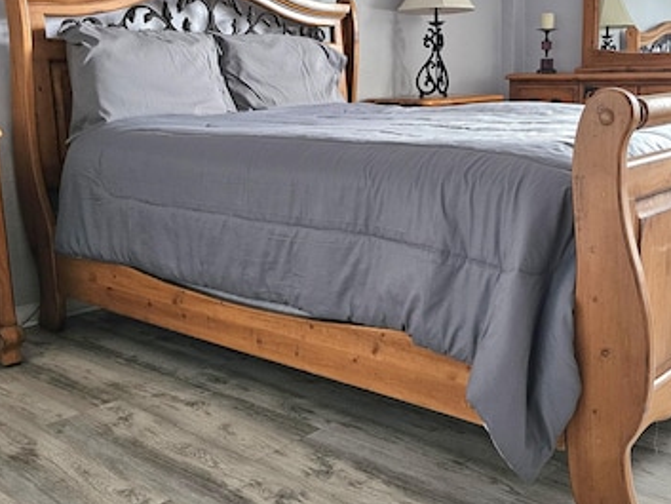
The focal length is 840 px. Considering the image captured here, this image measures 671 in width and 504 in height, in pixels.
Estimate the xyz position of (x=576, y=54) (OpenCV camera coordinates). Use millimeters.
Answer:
(1501, -1233, 5067)

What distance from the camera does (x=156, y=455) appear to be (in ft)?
6.96

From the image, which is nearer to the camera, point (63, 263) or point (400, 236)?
point (400, 236)

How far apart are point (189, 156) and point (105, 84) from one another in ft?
2.26

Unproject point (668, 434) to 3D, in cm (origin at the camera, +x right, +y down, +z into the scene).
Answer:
(84, 46, 205)

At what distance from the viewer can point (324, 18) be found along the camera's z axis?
13.3ft

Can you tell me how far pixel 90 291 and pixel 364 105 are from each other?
4.43ft

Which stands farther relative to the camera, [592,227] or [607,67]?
[607,67]

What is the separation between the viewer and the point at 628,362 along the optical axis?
150 cm

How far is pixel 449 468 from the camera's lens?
6.39ft

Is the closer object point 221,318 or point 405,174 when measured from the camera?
point 405,174

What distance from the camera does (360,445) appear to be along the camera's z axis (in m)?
2.10

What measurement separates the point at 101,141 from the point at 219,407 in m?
1.05

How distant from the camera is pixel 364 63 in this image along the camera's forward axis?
451cm

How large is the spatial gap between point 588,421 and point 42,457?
52.4 inches

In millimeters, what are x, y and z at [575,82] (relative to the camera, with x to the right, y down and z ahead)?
(1382, -978, 4702)

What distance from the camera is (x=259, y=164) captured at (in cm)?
230

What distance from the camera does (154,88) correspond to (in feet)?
10.3

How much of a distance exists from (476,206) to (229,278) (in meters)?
0.90

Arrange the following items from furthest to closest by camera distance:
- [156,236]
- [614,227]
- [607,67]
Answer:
[607,67] → [156,236] → [614,227]

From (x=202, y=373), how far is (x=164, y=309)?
0.24 meters

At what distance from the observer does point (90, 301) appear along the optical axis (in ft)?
10.0

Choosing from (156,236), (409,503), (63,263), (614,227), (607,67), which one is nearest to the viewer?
(614,227)
